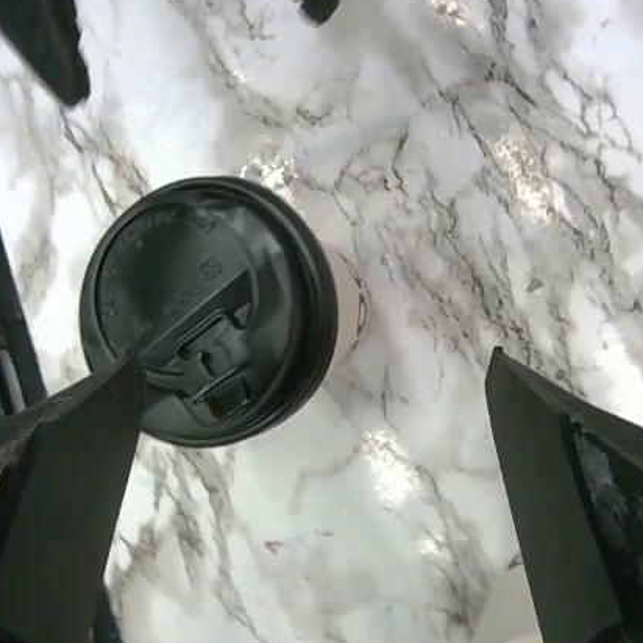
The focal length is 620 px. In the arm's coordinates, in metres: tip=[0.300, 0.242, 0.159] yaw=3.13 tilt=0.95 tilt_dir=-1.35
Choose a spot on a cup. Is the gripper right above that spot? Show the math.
Cup: at (211, 281)
Where the gripper would land: (420, 346)
Offset right in the picture ≈ -0.042 m
Offset up in the picture ≈ 0.026 m
Picture right, in the arm's axes = (cos(yaw), sin(yaw)) = (cos(3.13), sin(3.13)) = (-1.000, 0.012)
Picture up, in the arm's axes = (-sin(yaw), cos(yaw)) = (-0.012, -1.000)
Move = offset right × picture right + offset up × picture up = -0.042 × (-1.000, 0.012) + 0.026 × (-0.012, -1.000) = (0.042, -0.027) m
New position = tip + move = (0.300, 0.242) + (0.042, -0.027) = (0.342, 0.215) m
Distance to move = √(0.042² + (-0.027)²) = 0.050 m
Lined up (within 0.02 m)? 0.050 ≥ 0.02, so no
